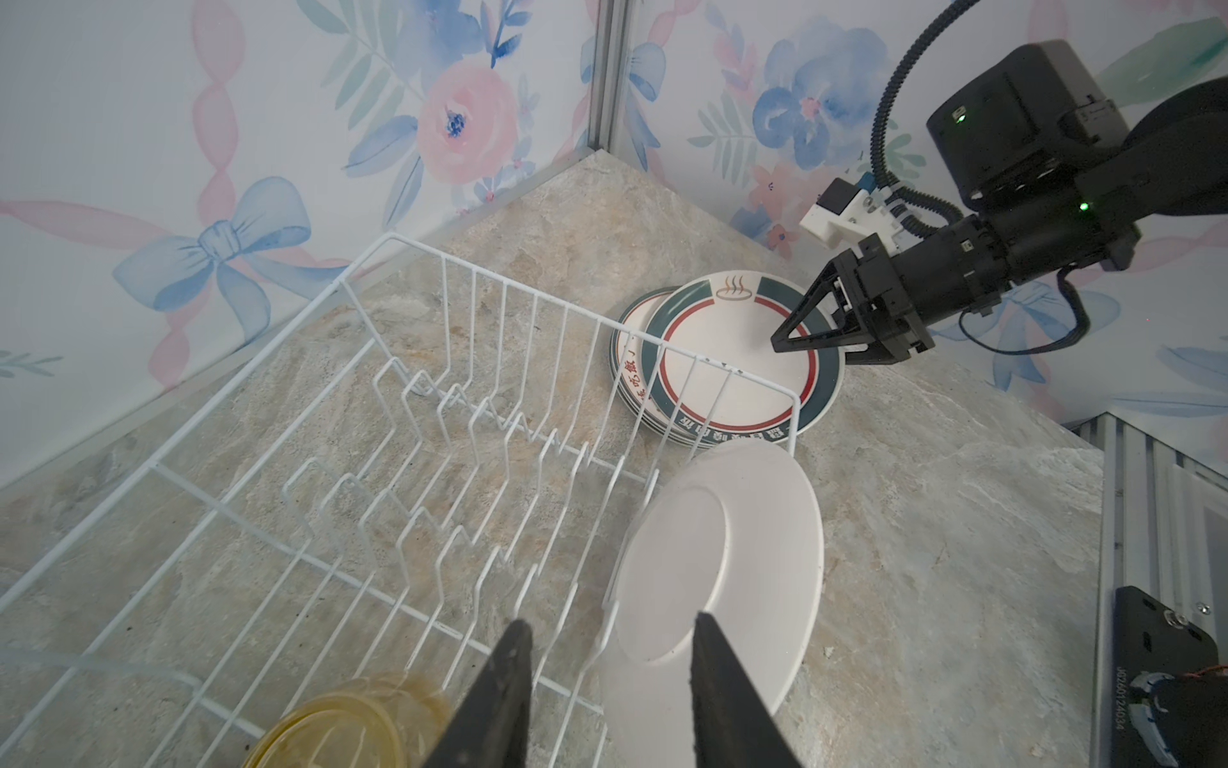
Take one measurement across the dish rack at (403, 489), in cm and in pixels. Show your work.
Physical size: about 40.9 cm
Opposite edges: (399, 235), (399, 673)
Apparent size = 673 - 235 = 438 px
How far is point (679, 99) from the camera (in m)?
0.584
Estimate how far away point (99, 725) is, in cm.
25.2
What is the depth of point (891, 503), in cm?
39.7
